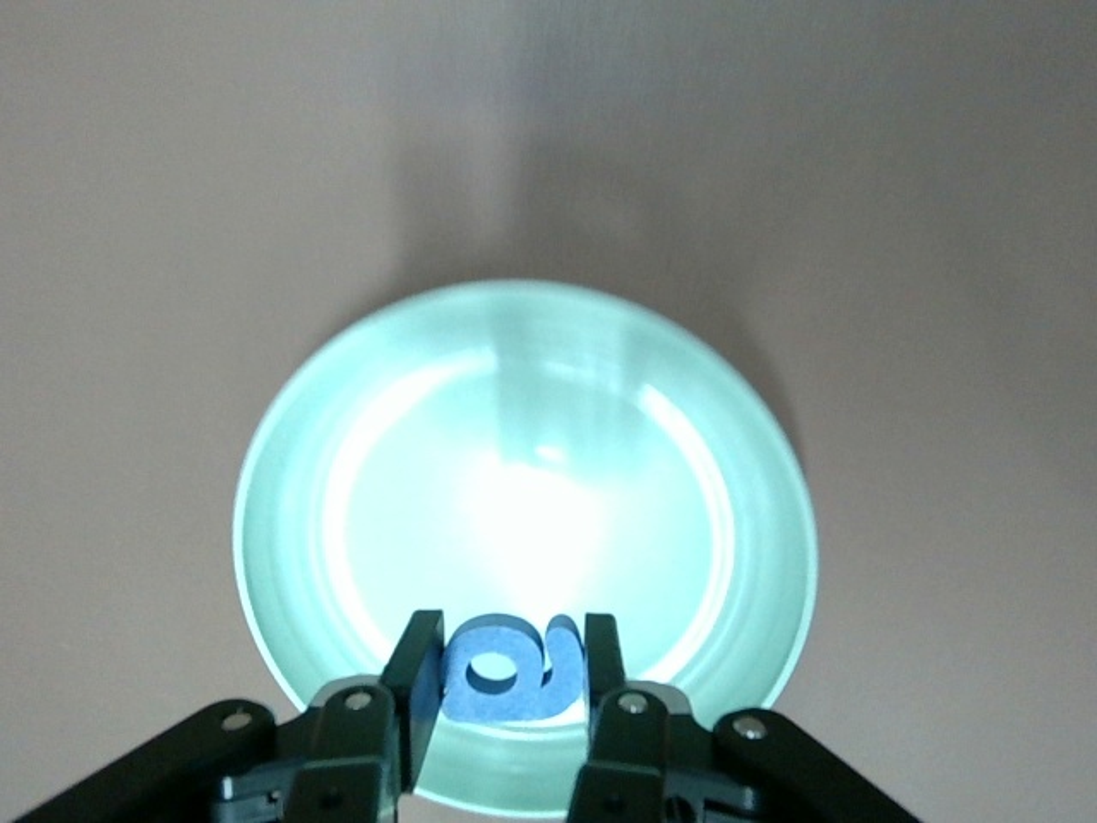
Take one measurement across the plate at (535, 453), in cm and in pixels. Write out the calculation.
Real size ≈ 18.9 cm
Edge pixels: (239, 485), (811, 512)
Size in pixels = √((811 − 239)² + (512 − 485)²) = 573 px
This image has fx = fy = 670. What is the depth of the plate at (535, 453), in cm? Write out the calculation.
Distance from the camera = focal length × real size / size in pixels = 670 × 18.9 / 573 = 22.1 cm
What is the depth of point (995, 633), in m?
0.25
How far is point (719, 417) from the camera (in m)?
0.21
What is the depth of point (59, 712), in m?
0.29
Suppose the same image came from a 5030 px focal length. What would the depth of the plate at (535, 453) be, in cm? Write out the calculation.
Distance from the camera = focal length × real size / size in pixels = 5030 × 18.9 / 573 = 165.9 cm
